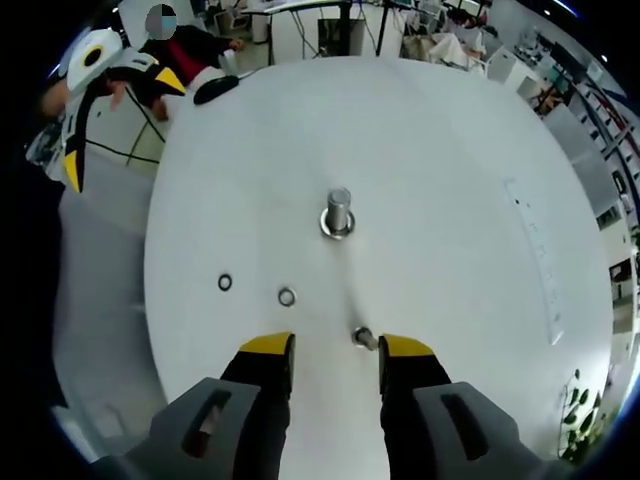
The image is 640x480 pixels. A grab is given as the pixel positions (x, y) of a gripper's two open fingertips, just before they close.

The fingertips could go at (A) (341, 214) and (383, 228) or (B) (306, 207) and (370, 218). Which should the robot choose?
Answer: B

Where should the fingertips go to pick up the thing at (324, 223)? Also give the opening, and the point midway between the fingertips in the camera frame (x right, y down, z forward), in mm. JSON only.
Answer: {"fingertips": [[316, 211], [359, 214]], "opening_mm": 39, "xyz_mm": [10, -29, 193]}

